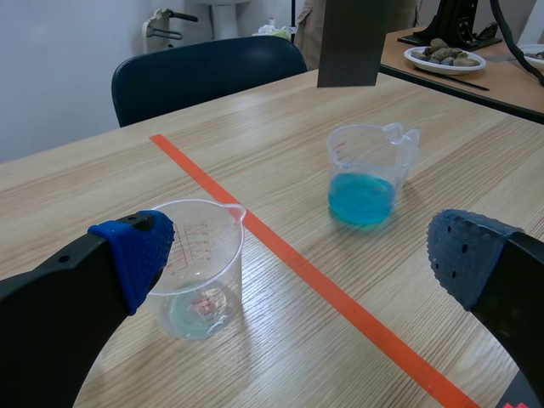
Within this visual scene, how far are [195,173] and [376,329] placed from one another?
0.302 metres

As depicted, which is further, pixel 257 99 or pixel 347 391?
pixel 257 99

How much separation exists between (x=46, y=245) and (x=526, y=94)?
85.1 centimetres

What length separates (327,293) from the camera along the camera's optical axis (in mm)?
309

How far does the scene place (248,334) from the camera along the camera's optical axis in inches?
10.97

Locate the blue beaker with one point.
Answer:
(365, 172)

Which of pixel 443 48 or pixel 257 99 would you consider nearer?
pixel 257 99

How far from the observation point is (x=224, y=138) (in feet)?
1.740

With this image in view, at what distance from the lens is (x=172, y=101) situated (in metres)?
0.628

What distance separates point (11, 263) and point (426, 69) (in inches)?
32.38

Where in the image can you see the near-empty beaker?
[197,268]

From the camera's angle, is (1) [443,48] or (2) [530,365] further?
(1) [443,48]

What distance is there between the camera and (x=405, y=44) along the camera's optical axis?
0.924m

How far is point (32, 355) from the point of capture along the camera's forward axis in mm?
67

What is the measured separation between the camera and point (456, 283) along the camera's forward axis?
9.0cm

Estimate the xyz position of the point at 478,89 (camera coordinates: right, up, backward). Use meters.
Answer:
(0.416, 0.247, -0.674)

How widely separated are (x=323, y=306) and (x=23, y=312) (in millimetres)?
260

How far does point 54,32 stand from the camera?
53.97 inches

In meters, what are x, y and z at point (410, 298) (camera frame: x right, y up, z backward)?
(0.124, -0.081, -0.304)
